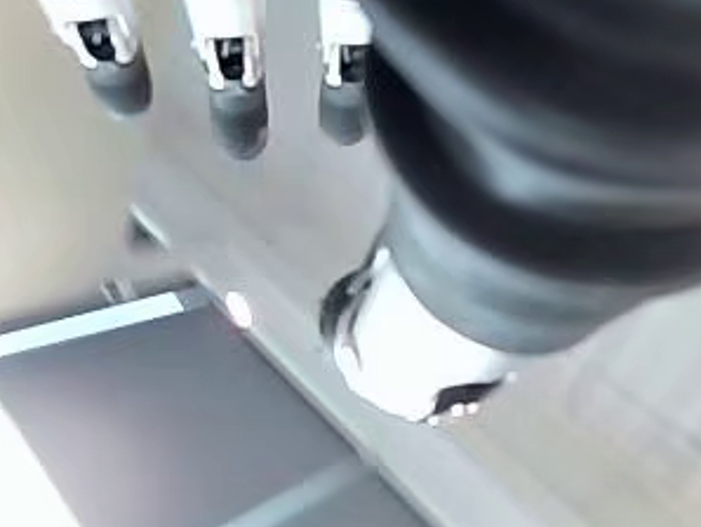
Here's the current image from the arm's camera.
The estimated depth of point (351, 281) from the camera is 23.2 centimetres.
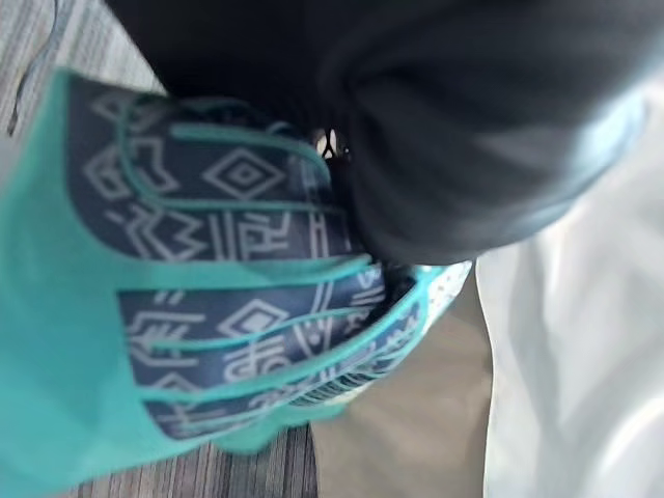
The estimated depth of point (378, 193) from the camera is 6.5 centimetres.
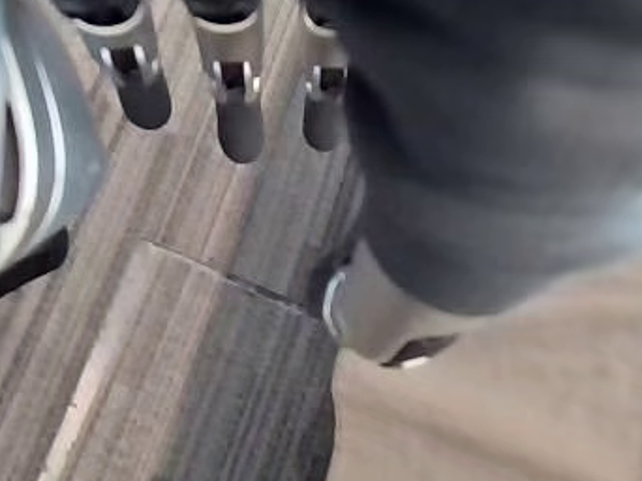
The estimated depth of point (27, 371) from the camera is 52.0 centimetres.
